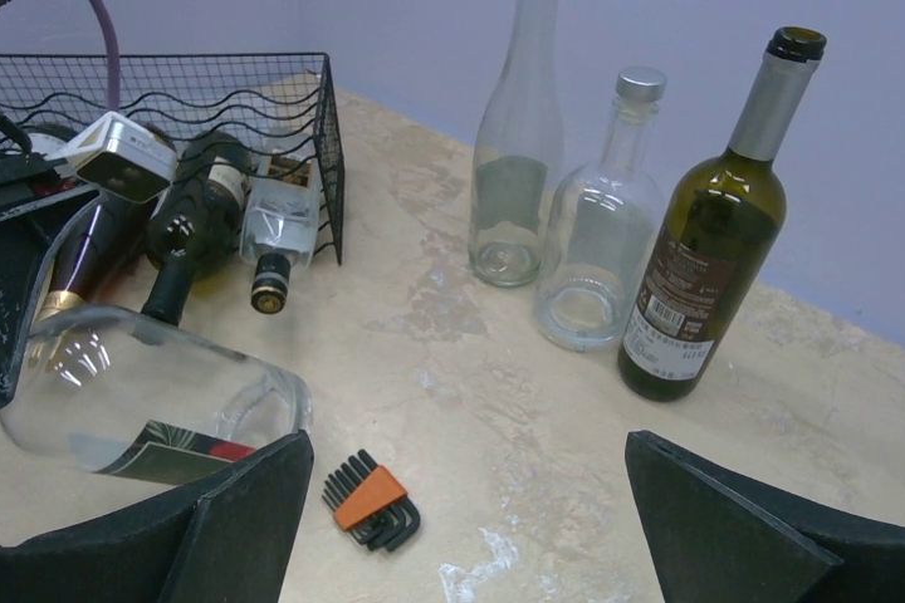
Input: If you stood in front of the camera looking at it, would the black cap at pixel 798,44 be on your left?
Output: Yes
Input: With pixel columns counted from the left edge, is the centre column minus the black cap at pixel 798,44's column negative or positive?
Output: Negative
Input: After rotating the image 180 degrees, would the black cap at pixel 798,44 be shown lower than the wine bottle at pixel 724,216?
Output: Yes
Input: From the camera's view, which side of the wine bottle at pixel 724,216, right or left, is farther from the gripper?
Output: Right
